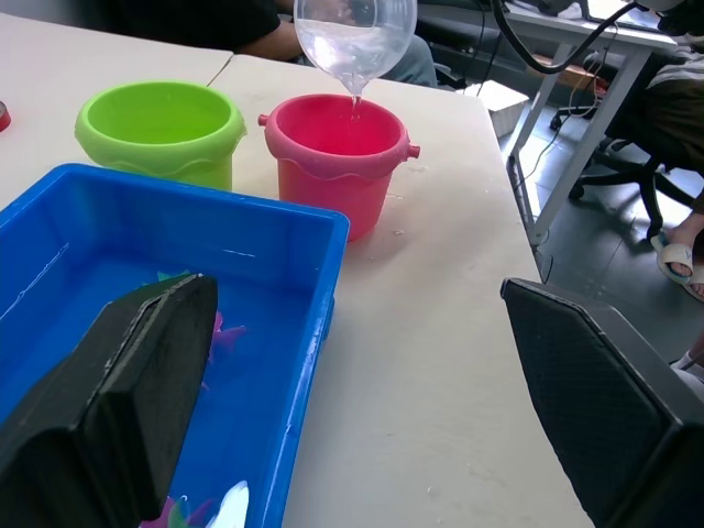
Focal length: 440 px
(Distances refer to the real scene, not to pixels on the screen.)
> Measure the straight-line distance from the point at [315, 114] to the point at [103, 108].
~17.1cm
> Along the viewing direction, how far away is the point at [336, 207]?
~35.5cm
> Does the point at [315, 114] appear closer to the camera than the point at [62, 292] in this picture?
No
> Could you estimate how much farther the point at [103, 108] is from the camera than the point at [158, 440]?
~27.2cm
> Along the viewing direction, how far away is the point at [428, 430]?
~27.3cm
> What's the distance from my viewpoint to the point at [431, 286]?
~37.3cm
